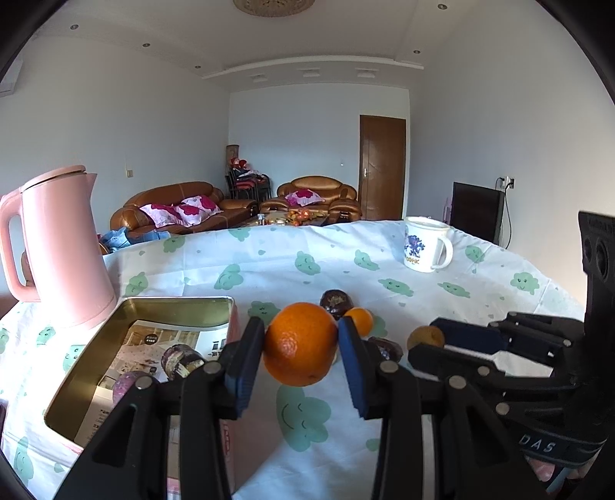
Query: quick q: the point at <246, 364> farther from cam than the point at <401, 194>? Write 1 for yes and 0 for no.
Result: 0
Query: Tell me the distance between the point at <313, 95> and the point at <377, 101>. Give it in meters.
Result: 1.2
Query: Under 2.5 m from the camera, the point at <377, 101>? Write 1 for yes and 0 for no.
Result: 0
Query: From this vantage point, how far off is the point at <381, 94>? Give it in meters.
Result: 3.4
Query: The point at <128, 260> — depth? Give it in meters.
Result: 0.4
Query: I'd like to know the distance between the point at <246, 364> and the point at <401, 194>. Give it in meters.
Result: 4.6
